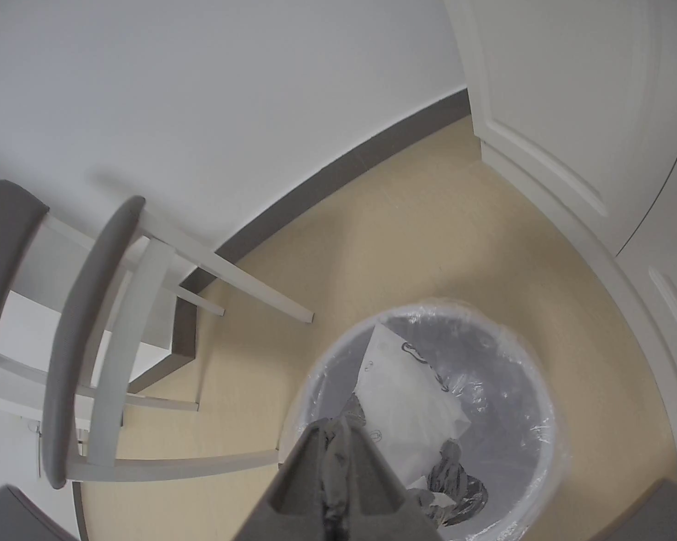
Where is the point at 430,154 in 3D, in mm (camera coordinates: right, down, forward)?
(265, -342, 643)

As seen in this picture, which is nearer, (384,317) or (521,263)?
(384,317)

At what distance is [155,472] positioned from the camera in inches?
8.03

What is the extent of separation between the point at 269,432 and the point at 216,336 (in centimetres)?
38.4

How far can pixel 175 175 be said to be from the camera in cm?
54.9

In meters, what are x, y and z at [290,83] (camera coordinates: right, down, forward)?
(-0.110, -0.447, 0.483)

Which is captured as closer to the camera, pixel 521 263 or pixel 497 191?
pixel 521 263

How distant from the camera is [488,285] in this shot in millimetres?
412

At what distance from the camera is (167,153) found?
0.499 metres

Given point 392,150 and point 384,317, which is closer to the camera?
point 384,317

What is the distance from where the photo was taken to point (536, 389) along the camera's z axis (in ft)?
0.442

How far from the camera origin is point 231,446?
49.2 cm

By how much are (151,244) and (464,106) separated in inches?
34.33

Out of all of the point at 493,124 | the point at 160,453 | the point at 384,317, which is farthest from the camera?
the point at 160,453

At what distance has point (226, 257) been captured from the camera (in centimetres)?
81.3

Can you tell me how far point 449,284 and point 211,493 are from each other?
0.832 m

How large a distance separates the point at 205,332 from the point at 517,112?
1019 mm

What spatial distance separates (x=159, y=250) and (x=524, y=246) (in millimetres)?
631

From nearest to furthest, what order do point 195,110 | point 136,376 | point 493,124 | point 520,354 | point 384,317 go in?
point 520,354 < point 384,317 < point 493,124 < point 195,110 < point 136,376

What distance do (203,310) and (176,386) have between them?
1.023 ft

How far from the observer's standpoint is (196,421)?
0.588 metres

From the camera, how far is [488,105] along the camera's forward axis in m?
0.372

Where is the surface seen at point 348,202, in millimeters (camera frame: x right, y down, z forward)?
(29, -202, 702)
